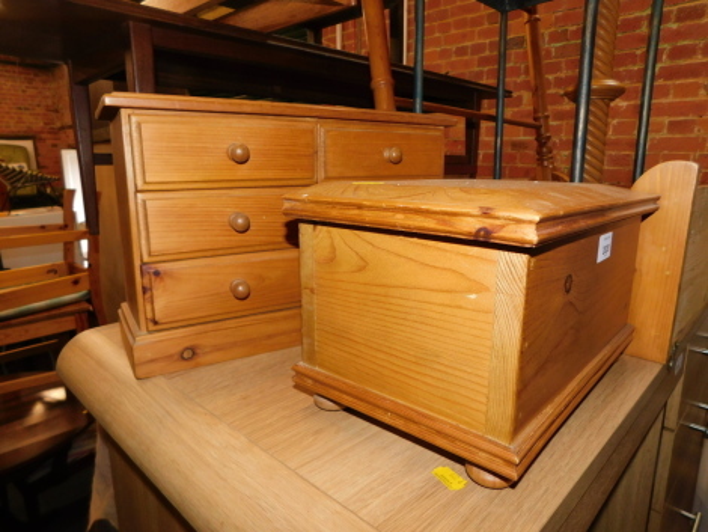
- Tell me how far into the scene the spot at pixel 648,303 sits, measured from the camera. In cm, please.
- 84.4cm.
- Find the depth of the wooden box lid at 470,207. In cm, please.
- 53.9cm.
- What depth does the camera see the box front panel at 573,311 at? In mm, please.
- 639mm.
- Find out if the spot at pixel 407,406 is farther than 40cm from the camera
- Yes.
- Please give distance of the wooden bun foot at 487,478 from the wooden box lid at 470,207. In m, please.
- 0.257m.
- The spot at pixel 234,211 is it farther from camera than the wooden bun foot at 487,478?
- Yes.
